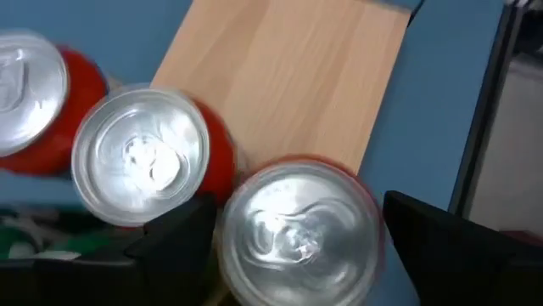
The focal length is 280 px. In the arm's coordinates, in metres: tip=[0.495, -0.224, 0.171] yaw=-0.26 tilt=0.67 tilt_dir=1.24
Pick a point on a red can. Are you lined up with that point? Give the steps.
Red can: at (299, 234)
Going straight down, the gripper lands at: (299, 204)
Offset right in the picture ≈ -0.001 m
Offset up in the picture ≈ -0.013 m
Picture right, in the arm's axes = (cos(yaw), sin(yaw)) = (cos(-0.26), sin(-0.26)) = (0.966, -0.257)
Picture up, in the arm's axes = (-sin(yaw), cos(yaw)) = (0.257, 0.966)
Move = offset right × picture right + offset up × picture up = -0.001 × (0.966, -0.257) + (-0.013) × (0.257, 0.966) = (-0.004, -0.012) m
Goal = tip + move = (0.495, -0.224) + (-0.004, -0.012) = (0.491, -0.236) m
Distance to move = √((-0.004)² + (-0.012)²) = 0.013 m
Lined up (within 0.02 m)? 0.013 < 0.02, so yes
